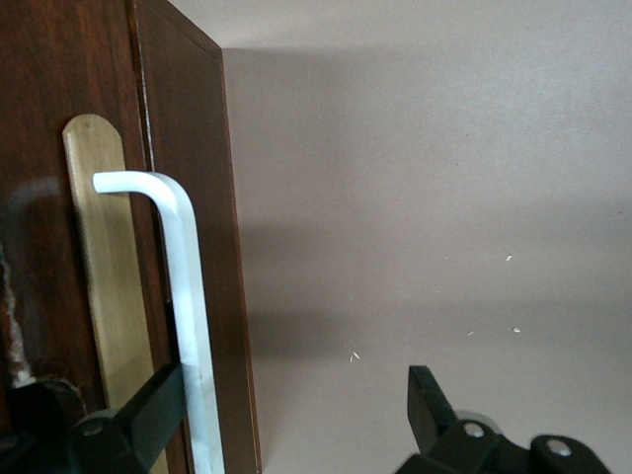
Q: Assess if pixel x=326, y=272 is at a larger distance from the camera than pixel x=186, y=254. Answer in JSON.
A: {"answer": true}
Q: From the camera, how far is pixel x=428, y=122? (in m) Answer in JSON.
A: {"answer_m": 0.266}
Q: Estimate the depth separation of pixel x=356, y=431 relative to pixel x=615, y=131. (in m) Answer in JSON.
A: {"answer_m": 0.061}
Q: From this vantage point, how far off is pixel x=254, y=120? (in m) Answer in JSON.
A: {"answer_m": 0.282}
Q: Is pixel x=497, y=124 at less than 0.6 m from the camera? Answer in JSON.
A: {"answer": true}
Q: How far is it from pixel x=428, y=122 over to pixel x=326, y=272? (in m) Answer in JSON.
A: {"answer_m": 0.130}
